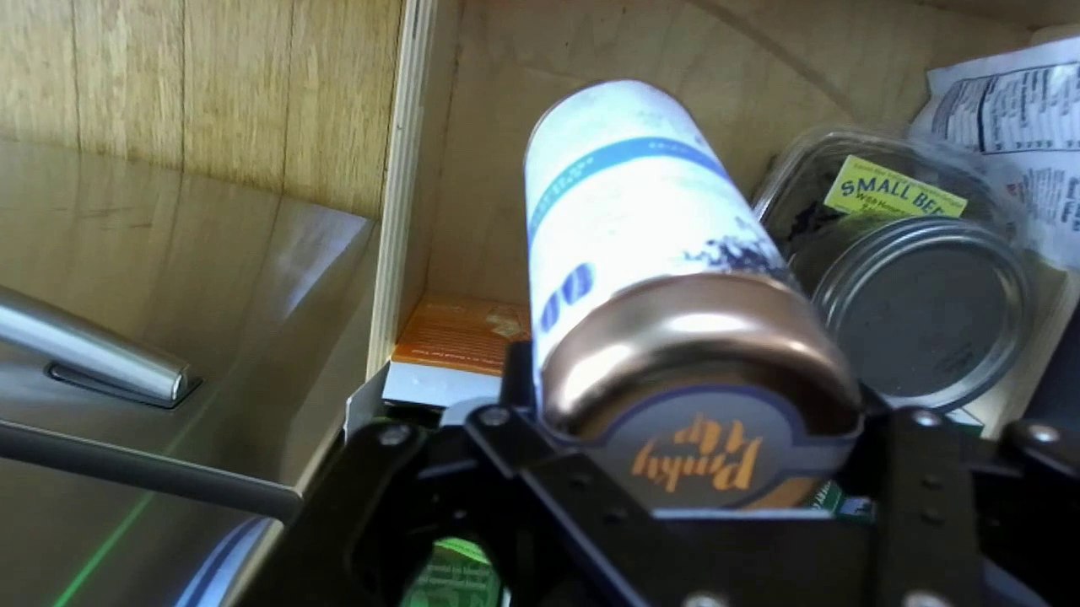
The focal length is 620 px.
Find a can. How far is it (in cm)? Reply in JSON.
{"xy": [699, 390], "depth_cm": 11.5}
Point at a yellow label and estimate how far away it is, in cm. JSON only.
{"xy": [872, 188], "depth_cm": 29.6}
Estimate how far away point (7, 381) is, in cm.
34.2
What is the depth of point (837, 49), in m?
0.33
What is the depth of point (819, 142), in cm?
28.6
